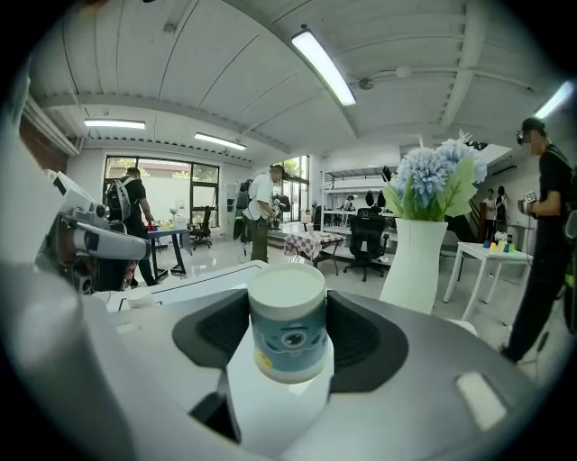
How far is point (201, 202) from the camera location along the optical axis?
408.2cm

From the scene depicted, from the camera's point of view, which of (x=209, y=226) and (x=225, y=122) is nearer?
(x=225, y=122)

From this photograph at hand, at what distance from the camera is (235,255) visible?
9.953 ft

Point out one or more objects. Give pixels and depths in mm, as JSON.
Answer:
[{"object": "cup", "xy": [286, 329], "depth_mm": 67}]

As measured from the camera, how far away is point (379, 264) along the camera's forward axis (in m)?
2.133

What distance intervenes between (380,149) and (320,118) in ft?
18.332

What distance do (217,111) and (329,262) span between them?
142.19 inches

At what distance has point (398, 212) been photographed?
0.534ft

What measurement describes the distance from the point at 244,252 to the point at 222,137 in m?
3.003

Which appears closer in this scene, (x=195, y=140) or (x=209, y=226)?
(x=195, y=140)

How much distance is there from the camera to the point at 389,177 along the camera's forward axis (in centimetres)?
191.2

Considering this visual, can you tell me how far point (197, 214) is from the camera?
4017 mm

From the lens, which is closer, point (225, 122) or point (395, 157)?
point (225, 122)

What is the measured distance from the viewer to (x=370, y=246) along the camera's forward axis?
1.781 meters

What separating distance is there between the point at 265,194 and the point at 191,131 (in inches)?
109.23

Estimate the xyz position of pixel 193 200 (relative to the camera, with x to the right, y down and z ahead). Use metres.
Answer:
(-3.096, -0.774, 3.860)

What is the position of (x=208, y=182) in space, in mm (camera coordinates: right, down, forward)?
(-2747, -1435, 4171)

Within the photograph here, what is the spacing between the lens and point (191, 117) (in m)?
1.730
